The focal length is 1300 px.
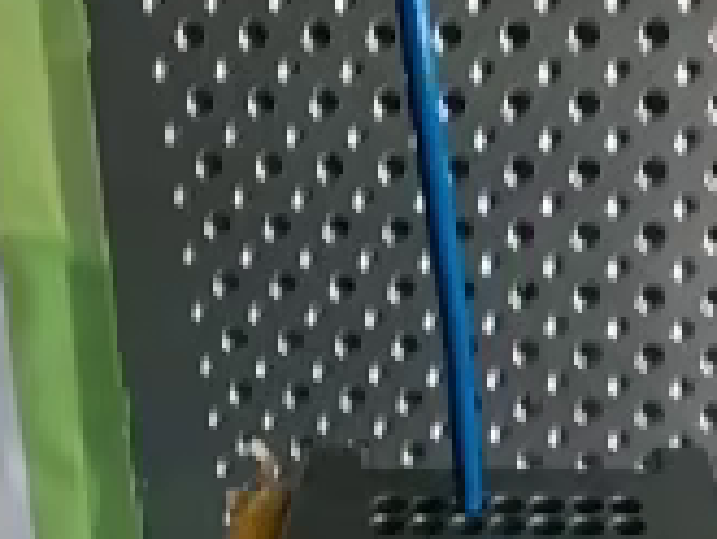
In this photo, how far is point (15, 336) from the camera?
47.1cm

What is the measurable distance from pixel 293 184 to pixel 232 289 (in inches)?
1.83

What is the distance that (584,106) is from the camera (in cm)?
38.7

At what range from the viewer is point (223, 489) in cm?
47.1

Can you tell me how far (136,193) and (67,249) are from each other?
0.115 feet

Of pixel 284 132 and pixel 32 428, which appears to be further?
pixel 32 428

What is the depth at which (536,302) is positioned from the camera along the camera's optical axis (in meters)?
0.41

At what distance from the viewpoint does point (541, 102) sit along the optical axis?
1.268 feet

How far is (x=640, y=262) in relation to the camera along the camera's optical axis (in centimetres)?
39.6

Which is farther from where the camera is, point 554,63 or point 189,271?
point 189,271

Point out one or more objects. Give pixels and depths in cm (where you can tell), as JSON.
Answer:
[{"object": "dark connector block", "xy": [506, 536], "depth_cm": 11.5}, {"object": "blue cable", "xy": [428, 163]}]

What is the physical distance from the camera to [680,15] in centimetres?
36.6

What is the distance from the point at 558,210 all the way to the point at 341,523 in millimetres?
289

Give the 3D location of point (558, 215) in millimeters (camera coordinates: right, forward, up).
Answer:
(61, 398, 17)

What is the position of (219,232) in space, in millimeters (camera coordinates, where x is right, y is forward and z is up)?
(-45, 436, 12)

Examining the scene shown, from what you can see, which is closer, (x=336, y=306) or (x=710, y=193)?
(x=710, y=193)

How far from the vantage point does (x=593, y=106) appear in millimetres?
386

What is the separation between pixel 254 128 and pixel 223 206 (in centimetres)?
2.9
